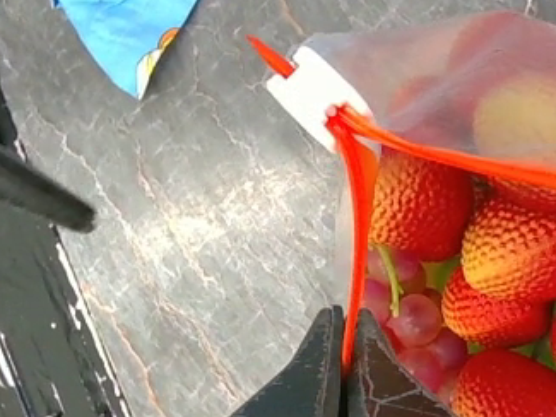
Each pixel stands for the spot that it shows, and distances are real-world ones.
The Euclidean distance from point (153, 238) to point (149, 175) measures 3.6 centimeters.
Point (122, 364) lies at a distance from point (112, 195) of about 9.8 centimeters.
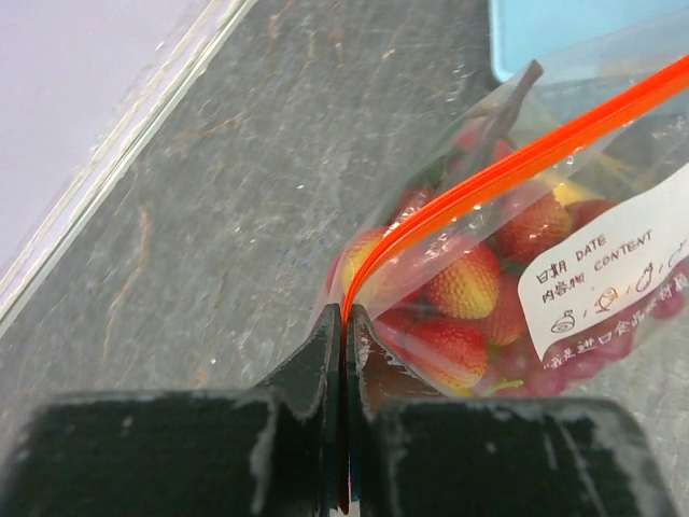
The Euclidean distance from point (180, 361) to point (183, 377) measures 1.7 centimeters.
Point (244, 70) lies at a distance from point (245, 261) of about 23.5 centimeters.
